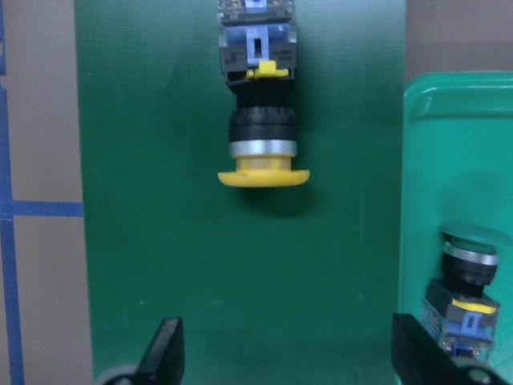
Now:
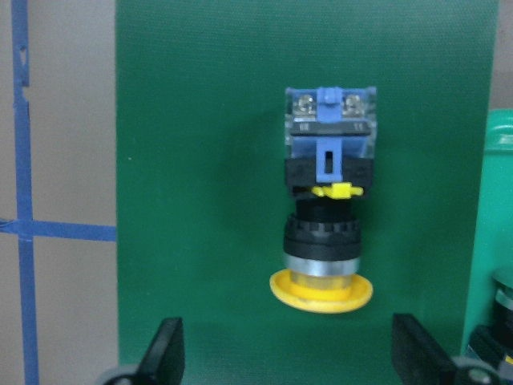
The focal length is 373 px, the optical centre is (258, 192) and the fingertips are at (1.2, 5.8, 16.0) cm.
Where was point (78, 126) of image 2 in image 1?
[52, 109]
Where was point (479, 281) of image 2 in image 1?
[429, 237]
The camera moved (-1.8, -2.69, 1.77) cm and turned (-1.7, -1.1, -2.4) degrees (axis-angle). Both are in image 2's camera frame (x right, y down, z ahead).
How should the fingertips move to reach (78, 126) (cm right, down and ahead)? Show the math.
In image 1: (52, 109)
Lens distortion: small
Corrected for the turn = (52, 109) rotated by (1.7, 1.1, 2.4) degrees = (64, 90)
Parallax in y = 90 − 126 = -36 px
Pixels from centre = 90 − 192 = -102 px
Depth = (focal length × move down − pixels from centre × move ahead) ÷ parallax = (373 × (-2.69) − (-102) × 1.77) ÷ (-36) = (-1003.37 − (-180.54)) ÷ (-36) = -822.83 ÷ (-36) = 22.9 cm
Right of the camera = (x − centre x) × depth ÷ focal length = (78 − 258) × 22.9 ÷ 373 = -11.1 cm
Down from the camera = (y − centre y) × depth ÷ focal length = (126 − 192) × 22.9 ÷ 373 = -4.1 cm
From the fingertips = (right, down, depth) − fingertips = (-11.1, -4.1, 22.9) − (1.2, 5.8, 16.0) = (-12.3, -9.9, 6.9) cm
Would the fingertips close on that exact spot? no
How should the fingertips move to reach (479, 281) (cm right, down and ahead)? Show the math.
In image 1: (429, 237)
Lens distortion: small
Corrected for the turn = (429, 237) rotated by (1.7, 1.1, 2.4) degrees = (435, 233)
Parallax in y = 233 − 281 = -48 px
Pixels from centre = 233 − 192 = 41 px
Depth = (focal length × move down − pixels from centre × move ahead) ÷ parallax = (373 × (-2.69) − 41 × 1.77) ÷ (-48) = (-1003.37 − 72.57) ÷ (-48) = -1075.94 ÷ (-48) = 22.4 cm
Right of the camera = (x − centre x) × depth ÷ focal length = (479 − 258) × 22.4 ÷ 373 = 13.3 cm
Down from the camera = (y − centre y) × depth ÷ focal length = (281 − 192) × 22.4 ÷ 373 = 5.3 cm
From the fingertips = (right, down, depth) − fingertips = (13.3, 5.3, 22.4) − (1.2, 5.8, 16.0) = (12.1, -0.5, 6.4) cm
Would the fingertips close on that exact spot? no
